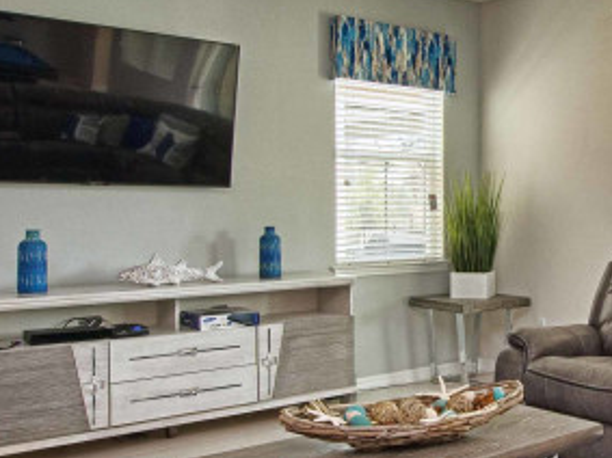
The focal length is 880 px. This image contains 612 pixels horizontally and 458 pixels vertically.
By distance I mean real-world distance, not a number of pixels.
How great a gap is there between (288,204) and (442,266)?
50.6 inches

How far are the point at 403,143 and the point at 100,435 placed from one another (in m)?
2.67

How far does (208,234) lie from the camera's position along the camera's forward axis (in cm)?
524

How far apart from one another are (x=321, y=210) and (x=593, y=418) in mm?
2514

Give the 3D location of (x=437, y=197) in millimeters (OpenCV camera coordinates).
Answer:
(920, -218, 6047)

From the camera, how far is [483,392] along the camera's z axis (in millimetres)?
2928

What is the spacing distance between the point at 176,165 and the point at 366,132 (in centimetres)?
131

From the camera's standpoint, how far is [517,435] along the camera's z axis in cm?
271

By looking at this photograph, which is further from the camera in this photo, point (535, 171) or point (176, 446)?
point (535, 171)

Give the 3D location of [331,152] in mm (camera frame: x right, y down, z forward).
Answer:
(188, -479, 5636)

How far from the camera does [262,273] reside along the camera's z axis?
5.24 meters

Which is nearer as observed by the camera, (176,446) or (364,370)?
(176,446)

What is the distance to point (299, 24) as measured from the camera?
552 centimetres

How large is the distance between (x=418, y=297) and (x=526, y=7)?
2103mm

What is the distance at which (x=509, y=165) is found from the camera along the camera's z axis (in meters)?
5.96

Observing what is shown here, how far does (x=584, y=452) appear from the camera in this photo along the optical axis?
138 inches

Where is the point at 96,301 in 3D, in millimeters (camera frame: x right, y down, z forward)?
(-926, 342, 4414)

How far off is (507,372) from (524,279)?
2030 mm

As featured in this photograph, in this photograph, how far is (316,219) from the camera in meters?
5.58

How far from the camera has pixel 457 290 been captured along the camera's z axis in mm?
5648
